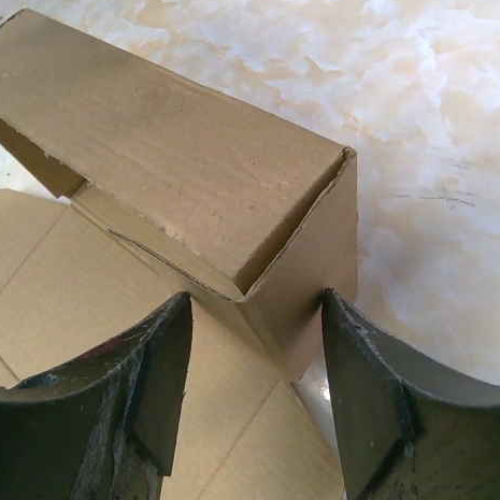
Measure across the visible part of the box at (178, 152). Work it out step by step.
Real size ≈ 19.4 cm
Edge pixels: (9, 19), (354, 290)
Size in the image = √((354 - 9)² + (290 - 19)²) = 439 px
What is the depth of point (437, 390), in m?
0.071
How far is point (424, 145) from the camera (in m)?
0.206
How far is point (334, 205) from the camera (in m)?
0.121
